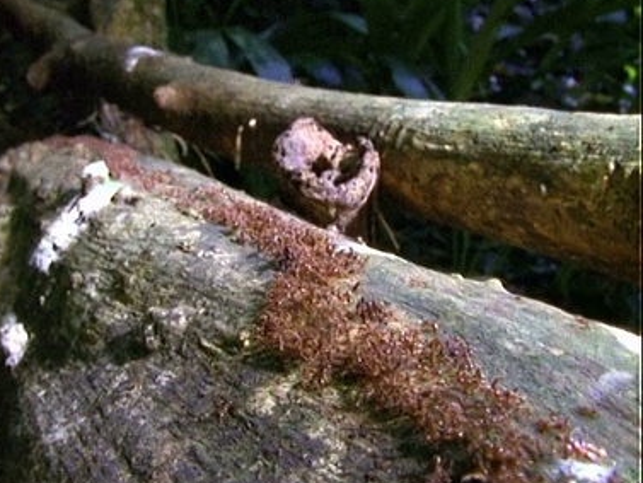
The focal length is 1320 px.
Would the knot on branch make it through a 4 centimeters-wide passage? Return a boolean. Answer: False
